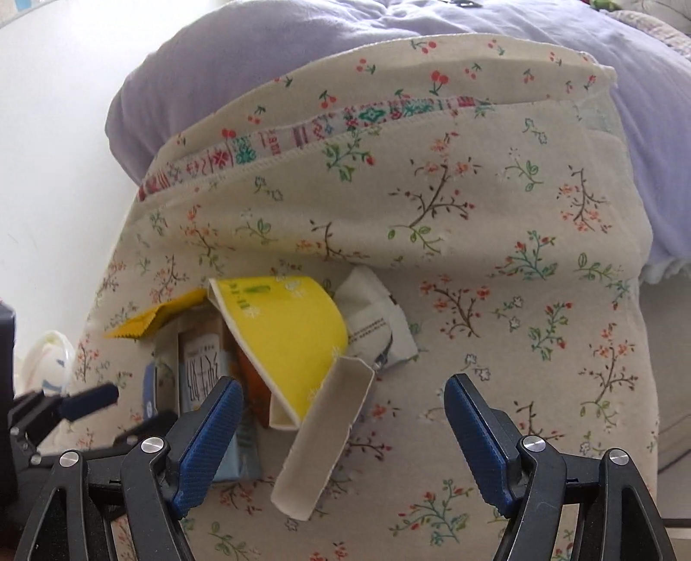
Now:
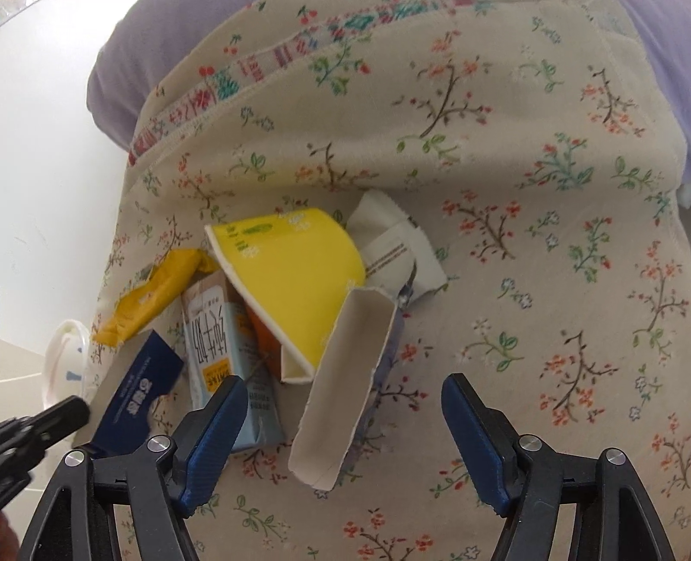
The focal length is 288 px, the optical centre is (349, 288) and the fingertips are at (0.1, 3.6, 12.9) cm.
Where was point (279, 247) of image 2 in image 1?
[277, 311]
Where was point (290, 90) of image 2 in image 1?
[302, 169]
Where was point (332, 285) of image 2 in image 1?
[320, 349]
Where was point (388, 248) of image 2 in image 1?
[370, 320]
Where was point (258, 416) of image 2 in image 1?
[242, 453]
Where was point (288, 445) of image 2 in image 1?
[265, 481]
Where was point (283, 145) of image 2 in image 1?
[289, 216]
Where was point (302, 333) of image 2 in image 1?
[291, 386]
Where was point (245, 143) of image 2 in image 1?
[254, 208]
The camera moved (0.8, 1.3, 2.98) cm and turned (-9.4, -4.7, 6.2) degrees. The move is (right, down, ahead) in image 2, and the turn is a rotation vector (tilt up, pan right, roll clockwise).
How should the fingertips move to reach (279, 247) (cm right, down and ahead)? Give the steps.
In image 1: (277, 311)
Lens distortion: small
Corrected for the turn = (277, 311) rotated by (9.4, 4.7, -6.2) degrees = (302, 270)
Shift in x = 302 - 279 = 23 px
Pixels from centre = 302 - 349 = -47 px
Depth = (focal length * move right - pixels from centre * move ahead) / shift = (288 * 0.8 - (-47) * 2.98) / 23 = (230.4 - (-140.06)) / 23 = 370.46 / 23 = 16.1 cm
Right of the camera = (x - centre x) * depth / focal length = (279 - 349) * 16.1 / 288 = -3.9 cm
Down from the camera = (y - centre y) * depth / focal length = (247 - 288) * 16.1 / 288 = -2.3 cm
Offset = (right, down, depth) - fingertips = (-3.9, -2.3, 16.1) - (0.1, 3.6, 12.9) = (-4.0, -5.9, 3.2) cm
Is that point where the fingertips would close? no
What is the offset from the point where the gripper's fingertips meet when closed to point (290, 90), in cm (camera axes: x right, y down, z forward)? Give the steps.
In image 1: (302, 169)
Lens distortion: too large to triangulate
Estimated depth ~ 14.7 cm
Right of the camera ~ -3.7 cm
Down from the camera ~ -12.4 cm
Offset = (right, down, depth) - fingertips = (-3.7, -12.4, 14.7) - (0.1, 3.6, 12.9) = (-3.8, -16.0, 1.8) cm
Is that point where the fingertips would close? no
